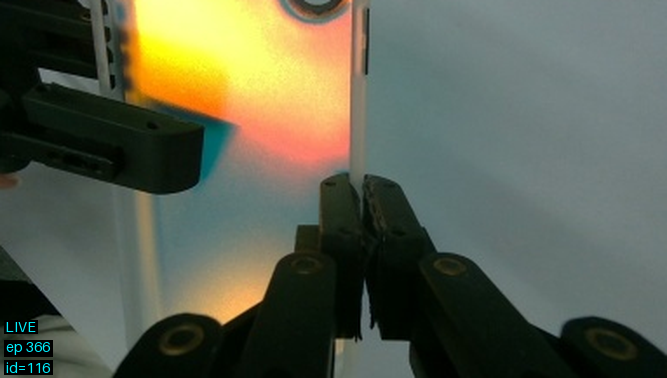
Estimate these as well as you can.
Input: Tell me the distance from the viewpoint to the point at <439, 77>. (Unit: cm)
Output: The camera is 18.8 cm from the point at <439, 77>.
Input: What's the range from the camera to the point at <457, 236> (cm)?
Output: 18.0 cm, roughly.
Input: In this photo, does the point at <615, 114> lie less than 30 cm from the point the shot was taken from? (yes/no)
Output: yes
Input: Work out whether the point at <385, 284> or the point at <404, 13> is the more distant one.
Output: That would be the point at <404, 13>.
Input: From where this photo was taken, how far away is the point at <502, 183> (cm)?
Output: Maybe 17.7 cm.
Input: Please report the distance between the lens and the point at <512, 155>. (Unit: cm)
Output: Somewhere near 17.7 cm.
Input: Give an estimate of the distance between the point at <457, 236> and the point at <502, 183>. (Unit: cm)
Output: 3.2 cm
